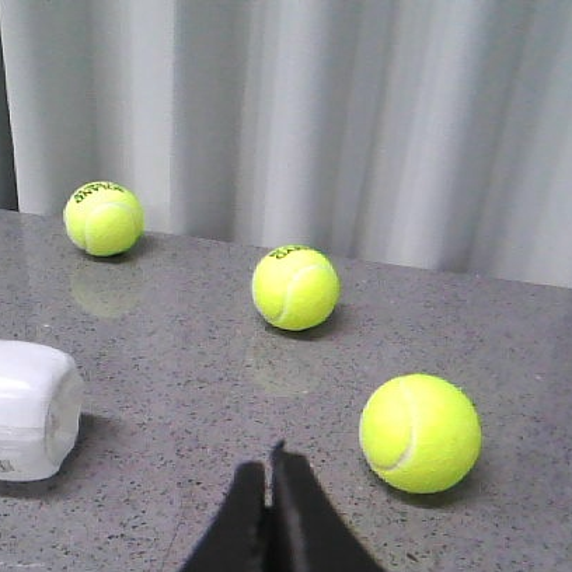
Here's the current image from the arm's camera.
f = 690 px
Suppose one were moved onto the camera's line of sight to the other, both keeping their distances. Which of the yellow ball located at (419, 428) or the Wilson tennis ball located at (101, 216) would be blocked? Return JSON. Answer: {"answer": "the Wilson tennis ball"}
If every pixel's x is replaced by image width minus x, does the Wilson tennis ball located at (101, 216) then sit to the right or left of the yellow ball located at (419, 428)? Return JSON. Answer: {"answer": "right"}
For a person standing where the camera is and facing the same way, which hand, right or left, is nearer to the yellow ball located at (419, 428)? Return JSON. Answer: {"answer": "right"}
Under the rule 'ignore the Wilson tennis ball located at (101, 216) unless it is the nearer of it and the yellow ball located at (419, 428) to the lens', is the Wilson tennis ball located at (101, 216) ignored? Return JSON. Answer: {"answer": "yes"}
Should a centred tool travel towards or away from the left side of the frame to grab the Wilson tennis ball located at (101, 216)? Return JSON. Answer: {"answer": "towards"}
